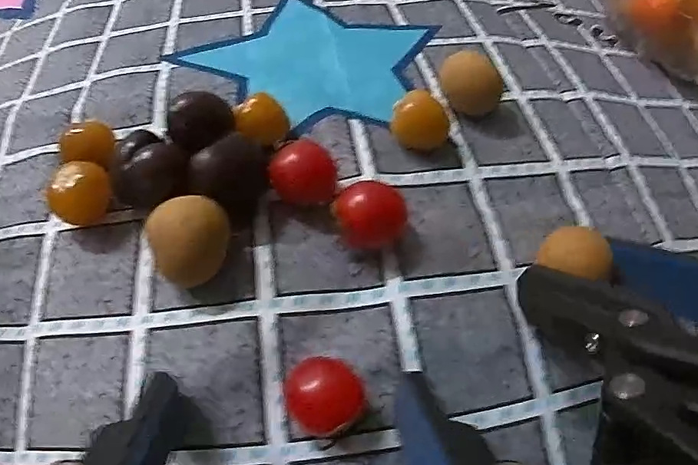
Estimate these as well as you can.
Query: Estimate depth: the red tomato.
A) 110 mm B) 24 mm C) 51 mm D) 11 mm
Result: A
Query: Does the red tomato measure wider than 50 mm across?
A) No B) Yes
Result: A
